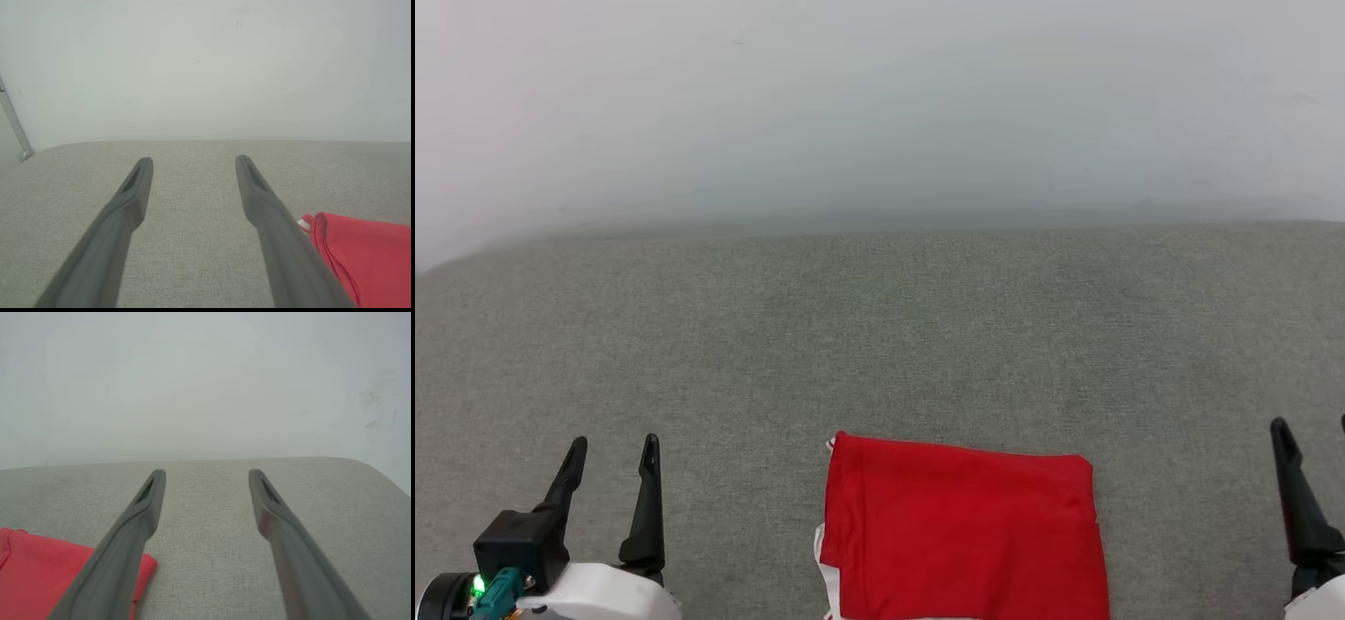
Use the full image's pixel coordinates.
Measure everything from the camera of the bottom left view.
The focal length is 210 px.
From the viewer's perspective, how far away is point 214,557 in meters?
0.276

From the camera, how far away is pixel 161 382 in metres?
0.594

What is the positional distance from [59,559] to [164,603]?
0.475ft

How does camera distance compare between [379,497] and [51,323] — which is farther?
[51,323]

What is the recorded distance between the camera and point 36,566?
25.8 centimetres

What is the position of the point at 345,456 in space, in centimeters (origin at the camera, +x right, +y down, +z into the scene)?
(44.2, -2.9, 65.5)

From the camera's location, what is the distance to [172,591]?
0.244 m

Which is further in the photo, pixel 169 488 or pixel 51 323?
pixel 51 323

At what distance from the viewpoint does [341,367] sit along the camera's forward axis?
53.3cm

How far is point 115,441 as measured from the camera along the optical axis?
70.6 cm

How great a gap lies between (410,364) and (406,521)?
45.7 cm

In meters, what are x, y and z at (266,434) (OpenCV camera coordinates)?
(0.188, -0.097, 0.644)

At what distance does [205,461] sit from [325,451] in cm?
39.9

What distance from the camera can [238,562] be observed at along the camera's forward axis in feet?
0.878

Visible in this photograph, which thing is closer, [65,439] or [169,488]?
[169,488]

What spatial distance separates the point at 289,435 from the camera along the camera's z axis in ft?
2.096

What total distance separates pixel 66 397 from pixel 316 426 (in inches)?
30.38
